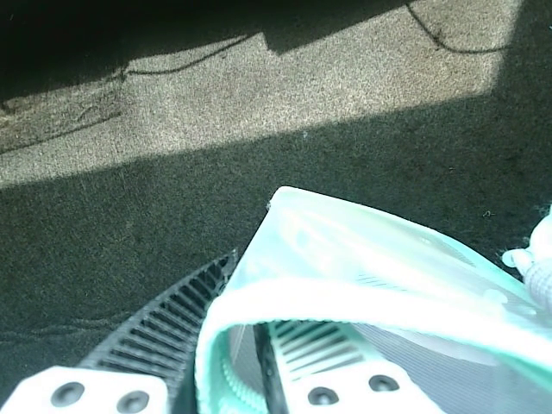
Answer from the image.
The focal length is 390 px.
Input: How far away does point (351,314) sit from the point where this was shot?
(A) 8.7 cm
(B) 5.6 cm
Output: A
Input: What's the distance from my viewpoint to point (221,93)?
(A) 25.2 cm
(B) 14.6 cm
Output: A
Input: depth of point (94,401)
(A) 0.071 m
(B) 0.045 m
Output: A
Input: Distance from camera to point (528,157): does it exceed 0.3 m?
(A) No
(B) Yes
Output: A
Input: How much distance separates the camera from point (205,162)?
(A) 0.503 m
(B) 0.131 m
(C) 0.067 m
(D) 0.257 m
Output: D
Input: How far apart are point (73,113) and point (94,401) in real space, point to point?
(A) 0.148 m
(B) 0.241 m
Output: B
